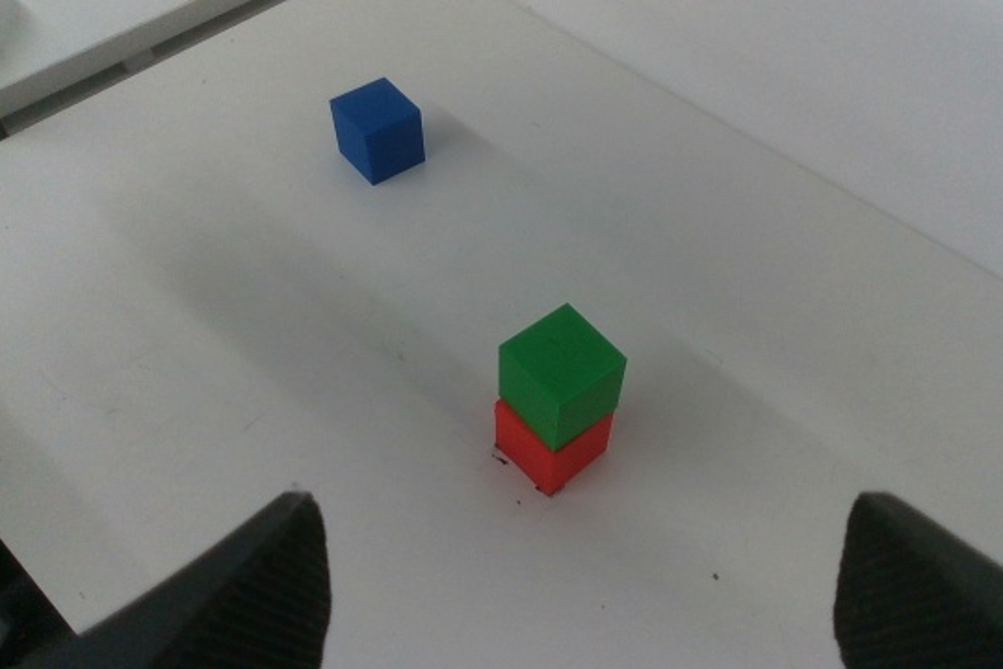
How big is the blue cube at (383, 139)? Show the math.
Actual size ~ 6.8 cm
Opposite edges: (361, 88), (398, 173)
Size in pixels = sqrt((398 - 361)**2 + (173 - 88)**2) = 93 px
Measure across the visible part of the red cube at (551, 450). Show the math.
Actual size ~ 6.3 cm
Opposite edges: (496, 444), (597, 456)
Size in pixels = sqrt((597 - 496)**2 + (456 - 444)**2) = 102 px
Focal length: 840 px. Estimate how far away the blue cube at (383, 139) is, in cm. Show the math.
Distance from the camera = focal length * actual size / size in pixels = 840 * 6.8 / 93 = 61.4 cm
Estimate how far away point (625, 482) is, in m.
0.52
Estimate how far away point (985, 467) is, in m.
0.54
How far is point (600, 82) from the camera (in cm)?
73.6
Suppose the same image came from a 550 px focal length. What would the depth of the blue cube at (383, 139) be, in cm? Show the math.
Distance from the camera = focal length * actual size / size in pixels = 550 * 6.8 / 93 = 40.2 cm
